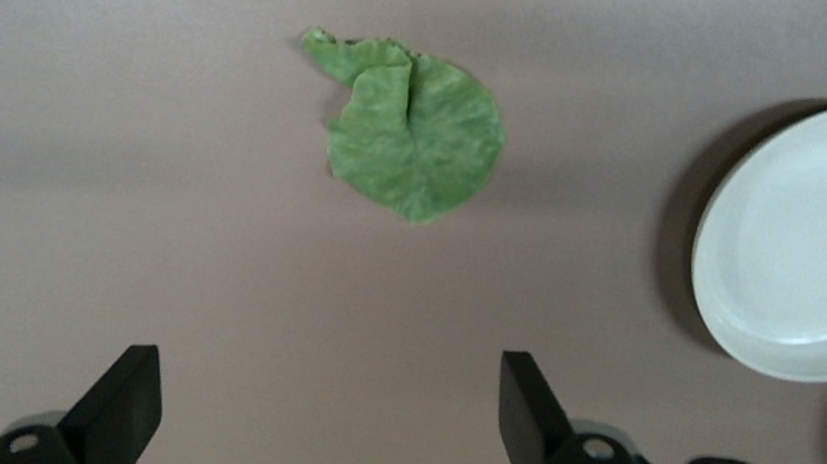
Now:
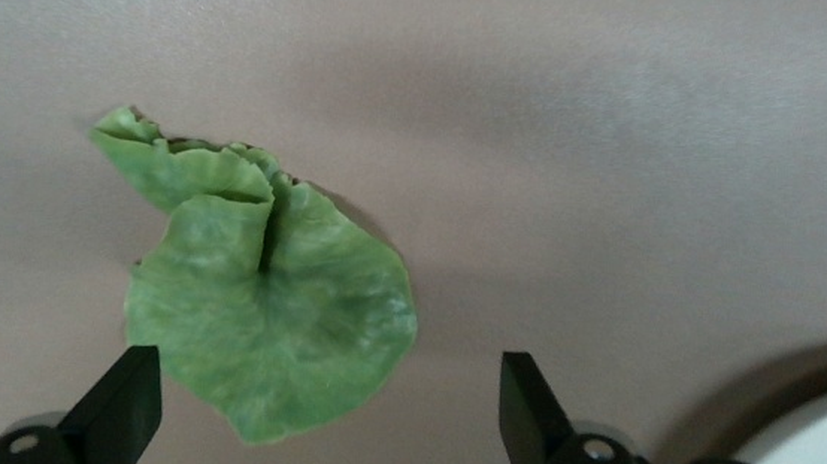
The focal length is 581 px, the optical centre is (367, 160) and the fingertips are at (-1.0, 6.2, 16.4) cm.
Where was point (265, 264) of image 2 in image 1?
[409, 106]
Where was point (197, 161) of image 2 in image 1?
[366, 48]
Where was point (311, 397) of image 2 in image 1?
[446, 189]
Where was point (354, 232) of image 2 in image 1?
[459, 77]
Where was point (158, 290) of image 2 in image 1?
[347, 135]
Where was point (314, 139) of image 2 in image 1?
[427, 28]
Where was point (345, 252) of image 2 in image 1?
[456, 91]
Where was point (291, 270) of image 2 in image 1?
[425, 108]
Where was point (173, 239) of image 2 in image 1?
[357, 97]
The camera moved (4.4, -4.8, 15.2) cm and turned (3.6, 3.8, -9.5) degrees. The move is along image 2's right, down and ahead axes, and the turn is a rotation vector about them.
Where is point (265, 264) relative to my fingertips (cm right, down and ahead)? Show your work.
In image 1: (409, 106)
Lens distortion: small
Without the rotation = (409, 106) rotated by (-3.6, -3.8, 9.5) degrees = (376, 147)
Disparity in y = 147 − 264 = -117 px
Pixels from centre = 147 − 160 = -13 px
Depth = (focal length × move down − pixels from centre × move ahead) / disparity = (581 × (-4.8) − (-13) × 15.2) / (-117) = (-2788.8 − (-197.6)) / (-117) = -2591.2 / (-117) = 22.1 cm
Right of the camera = (x − centre x) × depth / focal length = (265 − 367) × 22.1 / 581 = -3.9 cm
Down from the camera = (y − centre y) × depth / focal length = (264 − 160) × 22.1 / 581 = 4.0 cm
From the fingertips = (right, down, depth) − fingertips = (-3.9, 4.0, 22.1) − (-1.0, 6.2, 16.4) = (-2.9, -2.2, 5.7) cm
Between the fingers? no
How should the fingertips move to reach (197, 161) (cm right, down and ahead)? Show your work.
In image 1: (366, 48)
Lens distortion: small
Without the rotation = (366, 48) rotated by (-3.6, -3.8, 9.5) degrees = (343, 83)
Disparity in x = 343 − 197 = 146 px
Pixels from centre = 343 − 367 = -24 px
Depth = (focal length × move right − pixels from centre × move ahead) / disparity = (581 × 4.4 − (-24) × 15.2) / 146 = (2556.4 − (-364.8)) / 146 = 2921.2 / 146 = 20.0 cm
Right of the camera = (x − centre x) × depth / focal length = (197 − 367) × 20.0 / 581 = -5.9 cm
Down from the camera = (y − centre y) × depth / focal length = (161 − 160) × 20.0 / 581 = 0.0 cm
From the fingertips = (right, down, depth) − fingertips = (-5.9, 0.0, 20.0) − (-1.0, 6.2, 16.4) = (-4.9, -6.2, 3.6) cm
Between the fingers? no
